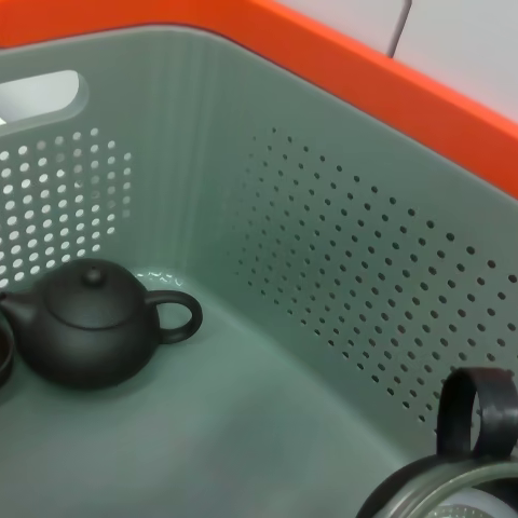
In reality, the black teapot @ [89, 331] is 8.7 centimeters wide.
